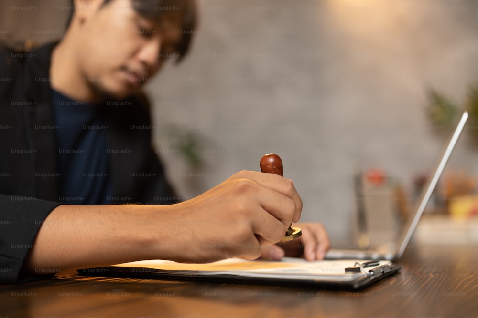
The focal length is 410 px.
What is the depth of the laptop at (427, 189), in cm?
80.9
